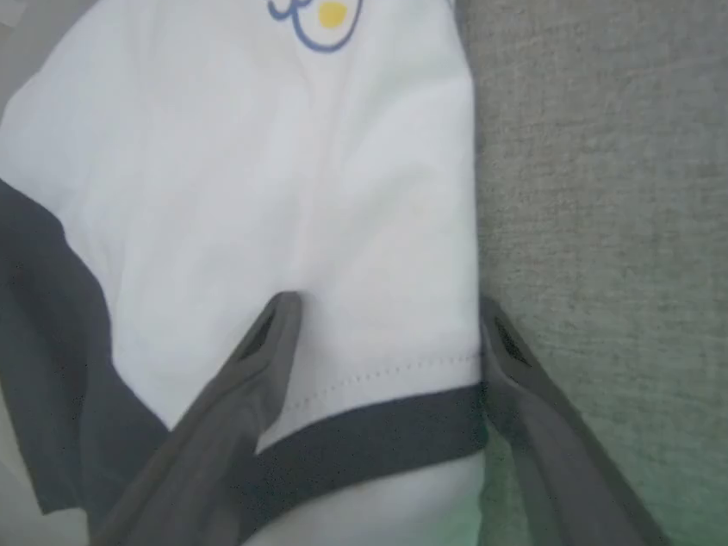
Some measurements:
Q: How far is the spot at (230,97) to the spot at (202,152)? Answer in mm.
A: About 21 mm apart.
Q: Compute the depth of the spot at (199,148) in camera coordinates. Answer in mm.
A: The spot at (199,148) sits about 149 mm away.
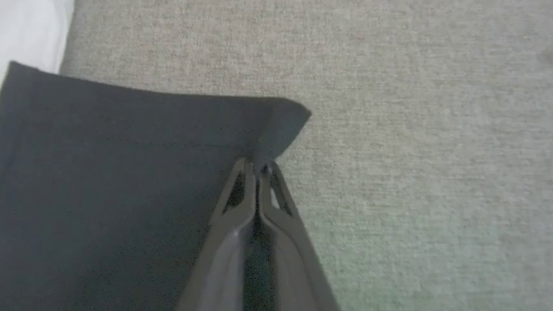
Q: How far is the spot at (327,55) to the spot at (135,8)? Answer in mm.
A: About 84 mm apart.
Q: Compute the depth of the spot at (68,4) in camera coordinates. Answer in mm.
A: The spot at (68,4) sits about 123 mm away.
